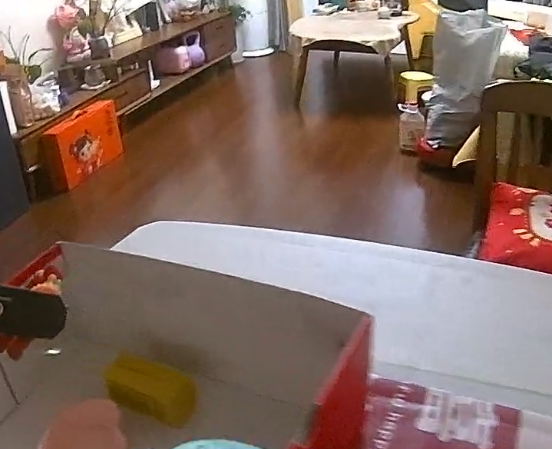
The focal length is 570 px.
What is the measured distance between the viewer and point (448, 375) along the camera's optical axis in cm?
45.8

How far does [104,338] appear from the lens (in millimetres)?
506

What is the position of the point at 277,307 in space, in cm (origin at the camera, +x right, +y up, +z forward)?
(0.1, -5.8, 39.9)

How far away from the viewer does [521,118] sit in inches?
67.92

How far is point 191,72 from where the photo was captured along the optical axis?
12.656 feet

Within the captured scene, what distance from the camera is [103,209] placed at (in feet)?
8.04

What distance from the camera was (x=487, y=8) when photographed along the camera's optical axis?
411.7 cm

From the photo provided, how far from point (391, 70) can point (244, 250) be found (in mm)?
3028

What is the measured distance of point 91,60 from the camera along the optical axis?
307.3 centimetres

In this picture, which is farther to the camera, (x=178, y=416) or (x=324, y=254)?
(x=324, y=254)

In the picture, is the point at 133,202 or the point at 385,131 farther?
the point at 385,131

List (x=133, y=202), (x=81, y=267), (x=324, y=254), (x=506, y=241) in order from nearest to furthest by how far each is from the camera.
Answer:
1. (x=81, y=267)
2. (x=324, y=254)
3. (x=506, y=241)
4. (x=133, y=202)

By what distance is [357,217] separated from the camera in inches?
89.14

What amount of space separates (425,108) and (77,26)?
194.8 cm

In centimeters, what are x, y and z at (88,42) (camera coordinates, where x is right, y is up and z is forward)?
(-105.4, 109.5, 311.7)

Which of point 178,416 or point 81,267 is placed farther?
point 81,267

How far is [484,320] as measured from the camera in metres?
0.52

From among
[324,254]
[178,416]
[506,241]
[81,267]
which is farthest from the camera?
[506,241]

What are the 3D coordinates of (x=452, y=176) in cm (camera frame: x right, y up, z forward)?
(80.9, 24.0, 255.7)

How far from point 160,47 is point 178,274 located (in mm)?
3536

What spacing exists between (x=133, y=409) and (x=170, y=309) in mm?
87

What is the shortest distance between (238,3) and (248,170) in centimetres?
248.3

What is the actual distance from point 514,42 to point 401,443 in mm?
2429
